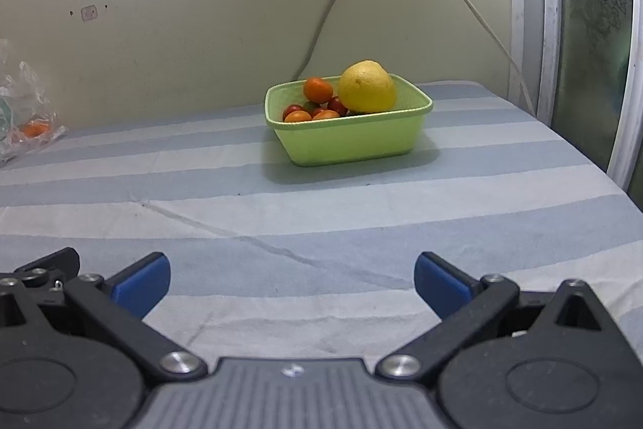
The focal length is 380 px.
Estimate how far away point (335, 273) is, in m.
0.248
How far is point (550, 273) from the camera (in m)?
0.206
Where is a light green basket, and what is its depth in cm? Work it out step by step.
Pixel: (384, 133)
Endpoints: (269, 125), (425, 115)
Size in pixels = √((425 - 269)² + (125 - 115)²) = 156 px
Actual size ≈ 15.4 cm
Distance = focal length · actual size / size in pixels = 380 · 15.4 / 156 = 37.5 cm
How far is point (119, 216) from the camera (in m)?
0.346
